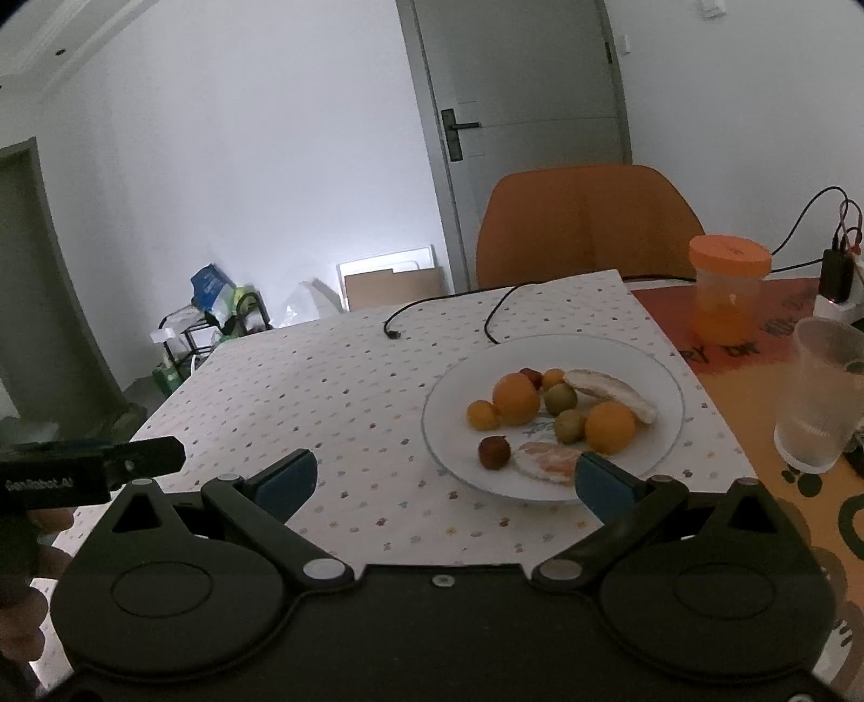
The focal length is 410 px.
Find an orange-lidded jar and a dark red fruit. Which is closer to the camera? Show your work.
Orange-lidded jar: pixel (727, 290), depth ~ 34.0 cm
Dark red fruit: pixel (493, 450), depth ~ 28.4 cm
Comparison: 28.4 < 34.0
Closer to the camera: dark red fruit
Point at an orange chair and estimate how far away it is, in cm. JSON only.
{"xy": [587, 221], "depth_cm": 73.5}
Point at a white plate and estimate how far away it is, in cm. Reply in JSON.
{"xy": [643, 366], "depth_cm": 31.6}
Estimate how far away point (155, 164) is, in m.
1.570
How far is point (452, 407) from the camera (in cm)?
33.2
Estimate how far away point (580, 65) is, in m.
1.275
